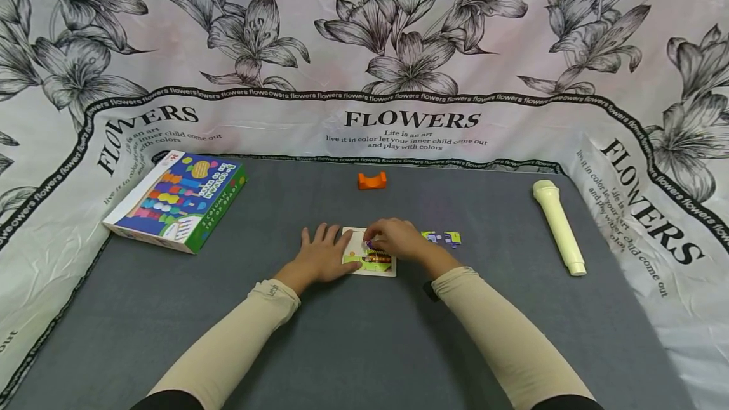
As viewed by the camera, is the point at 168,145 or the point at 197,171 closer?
the point at 197,171

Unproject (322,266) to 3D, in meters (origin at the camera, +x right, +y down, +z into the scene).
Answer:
(-0.069, 0.112, 0.510)

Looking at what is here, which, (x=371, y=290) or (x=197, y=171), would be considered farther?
(x=197, y=171)

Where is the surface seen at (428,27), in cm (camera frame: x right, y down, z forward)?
(10.8, -33.2, 51.6)

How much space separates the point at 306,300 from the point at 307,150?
40.0cm

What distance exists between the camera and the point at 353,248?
61.4 centimetres

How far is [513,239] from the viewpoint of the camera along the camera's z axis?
64.1 centimetres

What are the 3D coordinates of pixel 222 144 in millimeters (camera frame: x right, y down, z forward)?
(-340, -161, 728)

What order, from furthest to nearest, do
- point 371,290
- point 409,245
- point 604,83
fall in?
point 604,83 > point 371,290 > point 409,245

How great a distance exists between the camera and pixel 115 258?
56.9 cm

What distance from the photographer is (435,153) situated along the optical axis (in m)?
0.77

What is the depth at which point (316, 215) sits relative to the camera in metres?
0.66

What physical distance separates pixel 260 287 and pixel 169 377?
0.487ft

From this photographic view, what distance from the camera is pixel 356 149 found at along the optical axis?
0.76m

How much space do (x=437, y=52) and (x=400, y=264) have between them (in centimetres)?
44.5

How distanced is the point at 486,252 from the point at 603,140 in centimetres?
38.8

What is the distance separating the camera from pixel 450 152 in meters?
0.77

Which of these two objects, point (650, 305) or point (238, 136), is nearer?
point (650, 305)

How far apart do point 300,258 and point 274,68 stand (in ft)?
1.31

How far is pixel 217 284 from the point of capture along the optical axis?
0.56 metres

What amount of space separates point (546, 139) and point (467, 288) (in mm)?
549

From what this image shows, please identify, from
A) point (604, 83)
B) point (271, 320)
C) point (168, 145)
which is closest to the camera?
point (271, 320)

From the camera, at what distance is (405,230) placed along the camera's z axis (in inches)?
20.92
